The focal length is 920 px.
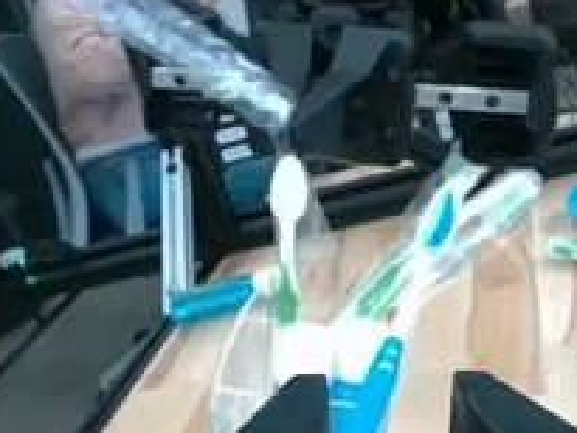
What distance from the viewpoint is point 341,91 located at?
1.181ft

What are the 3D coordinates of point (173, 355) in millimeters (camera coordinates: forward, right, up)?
(649, -81, -99)

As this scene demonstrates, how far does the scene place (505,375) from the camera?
1.570 feet

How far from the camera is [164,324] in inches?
28.18

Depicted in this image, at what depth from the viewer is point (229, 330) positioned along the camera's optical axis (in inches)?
26.07

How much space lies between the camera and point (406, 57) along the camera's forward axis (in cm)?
37.7

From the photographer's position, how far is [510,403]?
9.4 cm

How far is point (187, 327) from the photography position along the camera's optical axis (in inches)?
27.32

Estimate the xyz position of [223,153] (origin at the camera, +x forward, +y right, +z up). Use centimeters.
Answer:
(81.6, -5.6, 5.5)

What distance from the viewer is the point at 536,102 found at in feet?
1.25

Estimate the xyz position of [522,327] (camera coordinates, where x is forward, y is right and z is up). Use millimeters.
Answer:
(524, 135, -64)

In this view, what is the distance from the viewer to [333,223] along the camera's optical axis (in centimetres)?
80.2
